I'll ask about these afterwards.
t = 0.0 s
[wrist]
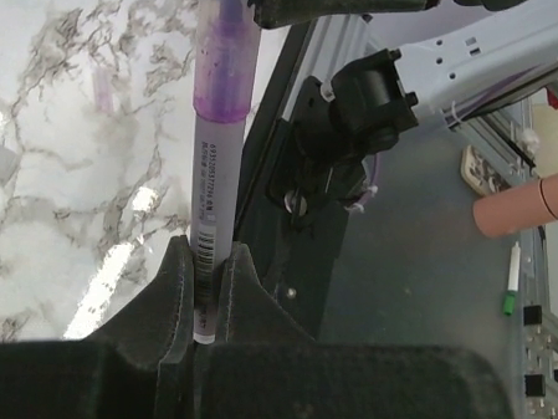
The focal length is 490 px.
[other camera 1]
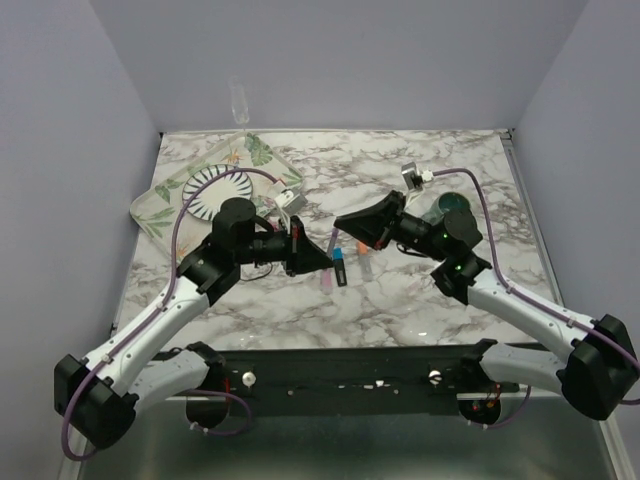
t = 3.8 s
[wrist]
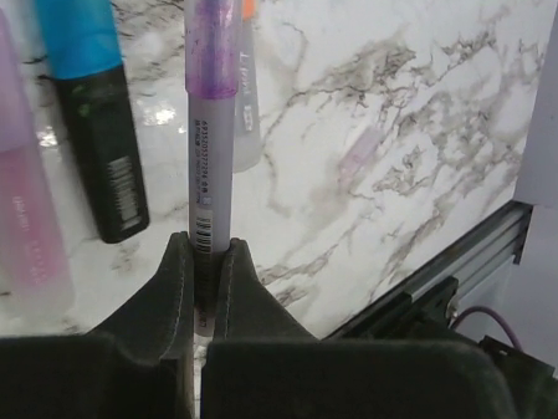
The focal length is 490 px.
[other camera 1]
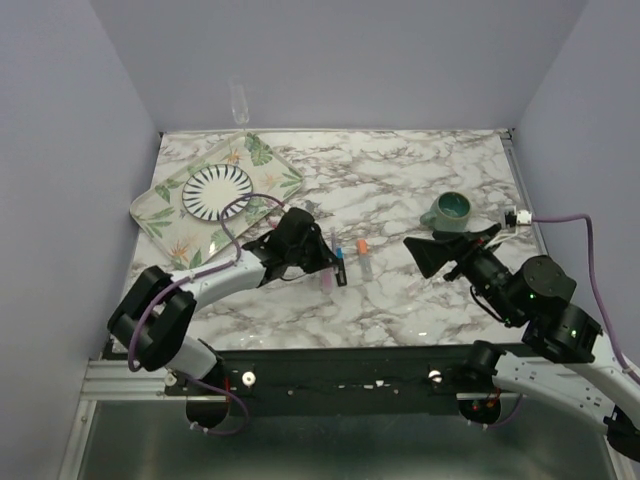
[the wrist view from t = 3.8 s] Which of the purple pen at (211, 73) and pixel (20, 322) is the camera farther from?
pixel (20, 322)
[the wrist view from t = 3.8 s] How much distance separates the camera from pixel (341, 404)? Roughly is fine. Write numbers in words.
three centimetres
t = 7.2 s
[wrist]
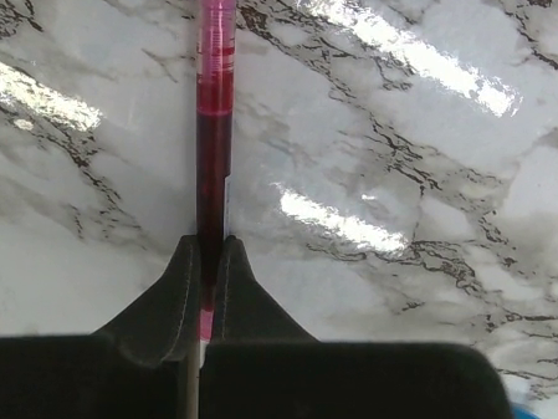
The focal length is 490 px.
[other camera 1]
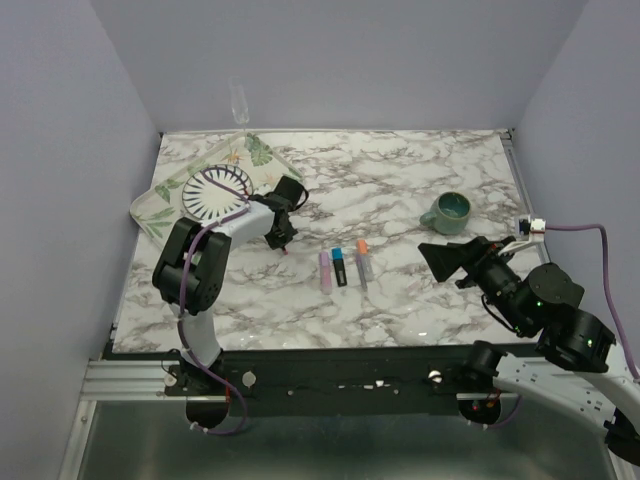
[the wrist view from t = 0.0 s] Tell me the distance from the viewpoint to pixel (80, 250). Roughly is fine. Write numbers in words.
thirty-seven centimetres
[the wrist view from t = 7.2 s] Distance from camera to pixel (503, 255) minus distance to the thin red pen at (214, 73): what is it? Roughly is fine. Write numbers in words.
five centimetres
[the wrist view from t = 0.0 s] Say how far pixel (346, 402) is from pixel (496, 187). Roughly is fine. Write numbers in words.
eighty-nine centimetres
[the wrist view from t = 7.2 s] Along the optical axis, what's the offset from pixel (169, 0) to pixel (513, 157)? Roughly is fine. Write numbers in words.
four centimetres
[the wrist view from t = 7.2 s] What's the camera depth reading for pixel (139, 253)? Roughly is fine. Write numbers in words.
fifteen centimetres
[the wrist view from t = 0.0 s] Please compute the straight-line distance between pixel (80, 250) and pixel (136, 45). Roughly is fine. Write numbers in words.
twenty-two centimetres
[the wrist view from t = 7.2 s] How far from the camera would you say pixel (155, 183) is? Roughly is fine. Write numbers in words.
fourteen centimetres
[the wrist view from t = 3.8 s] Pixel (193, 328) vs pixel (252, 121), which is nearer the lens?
pixel (193, 328)
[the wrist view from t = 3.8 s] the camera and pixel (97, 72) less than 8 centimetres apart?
nope
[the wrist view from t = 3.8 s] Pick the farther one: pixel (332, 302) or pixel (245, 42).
pixel (332, 302)
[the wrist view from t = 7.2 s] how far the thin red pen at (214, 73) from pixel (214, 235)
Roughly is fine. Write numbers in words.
five centimetres
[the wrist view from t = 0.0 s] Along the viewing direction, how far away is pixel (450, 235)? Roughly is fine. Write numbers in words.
seventy-three centimetres
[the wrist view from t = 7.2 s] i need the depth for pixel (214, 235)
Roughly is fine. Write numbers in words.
fourteen centimetres
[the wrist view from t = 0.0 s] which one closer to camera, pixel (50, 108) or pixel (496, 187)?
pixel (50, 108)
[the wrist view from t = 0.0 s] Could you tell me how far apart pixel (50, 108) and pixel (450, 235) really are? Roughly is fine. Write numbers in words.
fifty-seven centimetres
